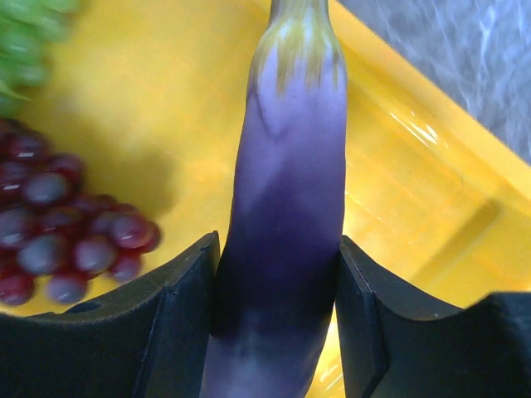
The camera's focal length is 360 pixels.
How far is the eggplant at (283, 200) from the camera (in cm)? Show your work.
True size ≈ 3.7 cm
Edge pixels: (233, 195), (343, 208)
Size in pixels = sqrt((343 - 233)^2 + (208 - 195)^2) = 111 px
Depth = focal length * true size / size in pixels = 360 * 3.7 / 111 = 12.0 cm
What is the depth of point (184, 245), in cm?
25.3
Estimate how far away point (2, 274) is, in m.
0.187
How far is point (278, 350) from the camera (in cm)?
12.2
